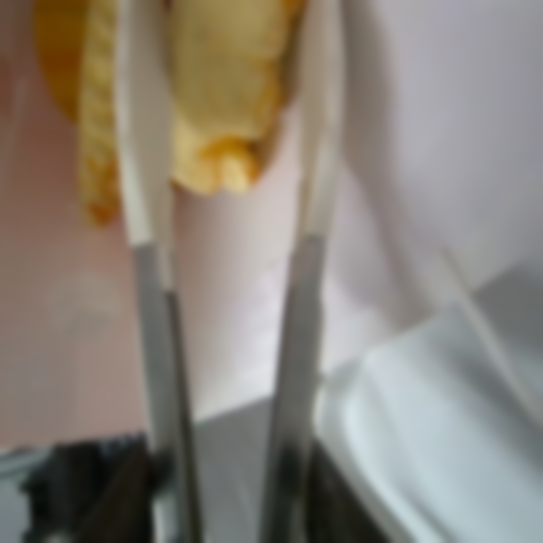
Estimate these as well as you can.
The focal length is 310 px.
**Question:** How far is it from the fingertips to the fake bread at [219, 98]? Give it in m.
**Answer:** 0.115 metres

